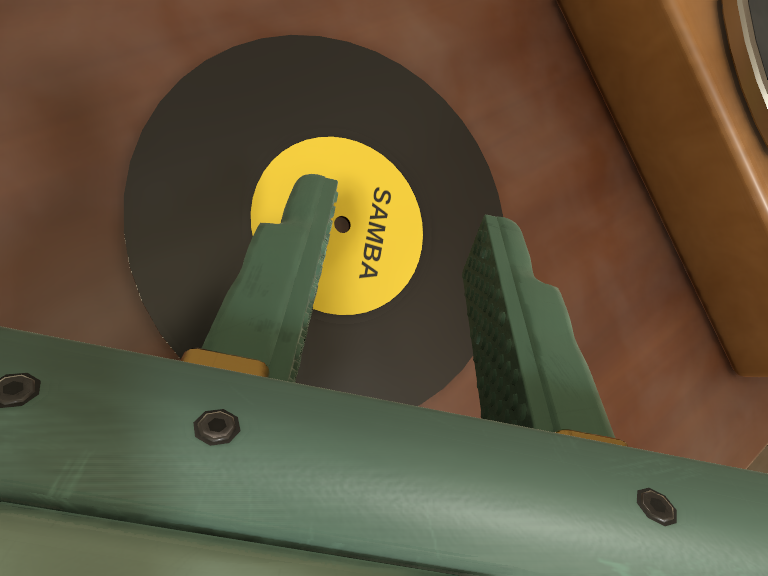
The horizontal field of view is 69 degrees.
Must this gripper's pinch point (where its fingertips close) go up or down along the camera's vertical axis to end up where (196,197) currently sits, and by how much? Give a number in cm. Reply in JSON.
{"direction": "up", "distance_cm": 2.0}

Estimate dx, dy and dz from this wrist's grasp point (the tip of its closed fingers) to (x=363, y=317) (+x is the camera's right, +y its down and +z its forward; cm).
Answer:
(-1.4, 2.9, 9.1)

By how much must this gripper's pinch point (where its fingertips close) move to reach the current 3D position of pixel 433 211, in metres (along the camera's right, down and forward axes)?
(0.018, -0.020, 0.113)

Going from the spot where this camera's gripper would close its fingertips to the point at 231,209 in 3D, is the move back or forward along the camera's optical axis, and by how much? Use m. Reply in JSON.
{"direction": "forward", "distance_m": 0.074}

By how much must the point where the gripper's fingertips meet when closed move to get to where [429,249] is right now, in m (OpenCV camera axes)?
(0.016, -0.002, 0.110)

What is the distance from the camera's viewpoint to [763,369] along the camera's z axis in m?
0.320

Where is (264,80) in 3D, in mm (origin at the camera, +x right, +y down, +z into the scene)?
(-51, -89, 239)

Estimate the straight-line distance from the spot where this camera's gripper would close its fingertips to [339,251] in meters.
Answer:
0.094

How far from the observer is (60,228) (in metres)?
0.201

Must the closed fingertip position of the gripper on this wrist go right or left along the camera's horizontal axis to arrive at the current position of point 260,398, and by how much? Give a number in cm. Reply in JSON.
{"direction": "left", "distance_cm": 1.9}

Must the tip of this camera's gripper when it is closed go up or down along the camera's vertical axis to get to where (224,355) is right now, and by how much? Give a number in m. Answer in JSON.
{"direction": "down", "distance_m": 0.026}

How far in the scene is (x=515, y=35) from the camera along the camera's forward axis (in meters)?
0.304

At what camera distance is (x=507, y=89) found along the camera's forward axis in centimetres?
29.7

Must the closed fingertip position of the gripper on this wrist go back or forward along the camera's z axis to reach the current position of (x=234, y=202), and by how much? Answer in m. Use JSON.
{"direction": "forward", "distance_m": 0.075}

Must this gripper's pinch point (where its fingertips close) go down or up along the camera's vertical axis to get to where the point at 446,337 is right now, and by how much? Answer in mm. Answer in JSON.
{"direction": "down", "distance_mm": 39}

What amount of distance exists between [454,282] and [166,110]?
0.145m

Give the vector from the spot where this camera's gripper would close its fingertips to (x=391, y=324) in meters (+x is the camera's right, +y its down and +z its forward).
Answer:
(-0.002, 0.033, 0.097)

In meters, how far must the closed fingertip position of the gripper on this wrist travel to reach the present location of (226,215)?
0.101

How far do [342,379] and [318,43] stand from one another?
15.1cm

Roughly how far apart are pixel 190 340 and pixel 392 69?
157 millimetres
